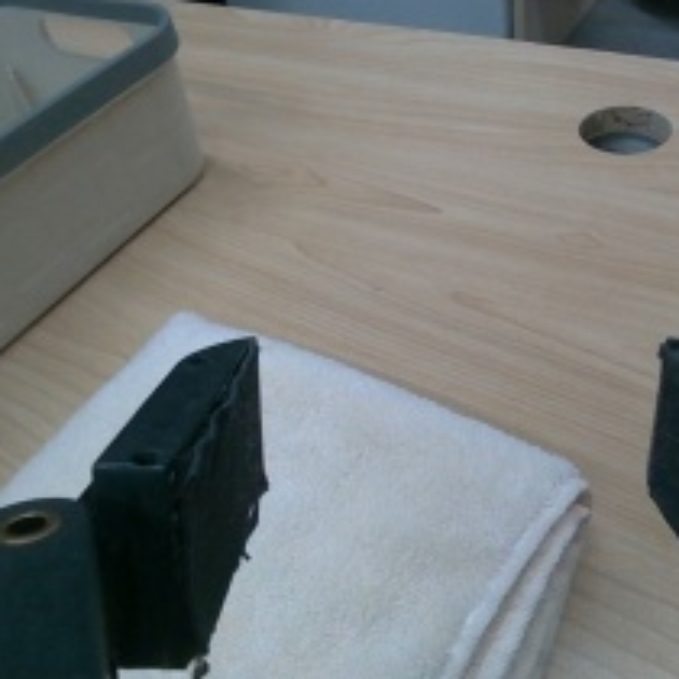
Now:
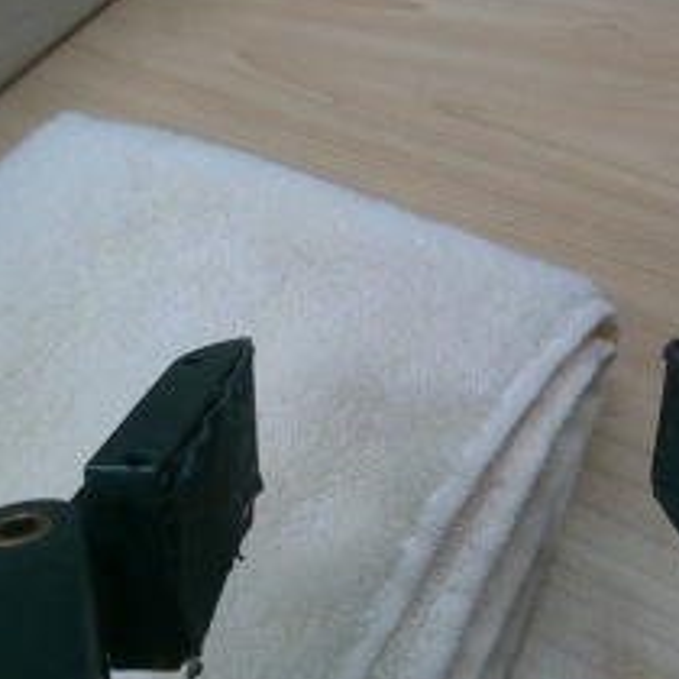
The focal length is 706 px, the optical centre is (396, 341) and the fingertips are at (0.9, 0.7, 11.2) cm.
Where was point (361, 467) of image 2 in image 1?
[419, 595]
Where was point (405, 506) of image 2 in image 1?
[451, 623]
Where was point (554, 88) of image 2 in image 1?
[543, 286]
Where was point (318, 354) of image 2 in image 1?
[386, 513]
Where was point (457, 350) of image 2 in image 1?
[483, 515]
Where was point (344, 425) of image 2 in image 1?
[407, 565]
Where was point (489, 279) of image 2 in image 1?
[503, 463]
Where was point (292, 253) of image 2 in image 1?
[365, 438]
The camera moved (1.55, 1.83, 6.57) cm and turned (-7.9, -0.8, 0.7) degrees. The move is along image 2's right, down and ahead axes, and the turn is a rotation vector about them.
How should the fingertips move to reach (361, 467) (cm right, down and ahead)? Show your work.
Match in image 1: (419, 595)
Lens distortion: small
Corrected for the turn = (419, 595) rotated by (7.9, 0.8, -0.7) degrees = (430, 489)
Shift in x = 430 - 361 = 69 px
Pixels from centre = 430 - 396 = 34 px
Depth = (focal length * move right - pixels from centre * move ahead) / shift = (706 * 1.55 - 34 * 6.57) / 69 = (1094.3 - 223.38) / 69 = 870.92 / 69 = 12.6 cm
Right of the camera = (x - centre x) * depth / focal length = (361 - 396) * 12.6 / 706 = -0.6 cm
Down from the camera = (y - centre y) * depth / focal length = (467 - 341) * 12.6 / 706 = 2.2 cm
Offset = (right, down, depth) - fingertips = (-0.6, 2.2, 12.6) - (0.9, 0.7, 11.2) = (-1.5, 1.5, 1.4) cm
Would the fingertips close on that exact spot? no
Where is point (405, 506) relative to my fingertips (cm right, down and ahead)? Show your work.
Match in image 1: (451, 623)
Lens distortion: small
Corrected for the turn = (451, 623) rotated by (7.9, 0.8, -0.7) degrees = (461, 515)
Shift in x = 461 - 405 = 56 px
Pixels from centre = 461 - 396 = 65 px
Depth = (focal length * move right - pixels from centre * move ahead) / shift = (706 * 1.55 - 65 * 6.57) / 56 = (1094.3 - 427.05) / 56 = 667.25 / 56 = 11.9 cm
Right of the camera = (x - centre x) * depth / focal length = (405 - 396) * 11.9 / 706 = 0.2 cm
Down from the camera = (y - centre y) * depth / focal length = (506 - 341) * 11.9 / 706 = 2.8 cm
Offset = (right, down, depth) - fingertips = (0.2, 2.8, 11.9) - (0.9, 0.7, 11.2) = (-0.7, 2.1, 0.7) cm
Would the fingertips close on that exact spot? no
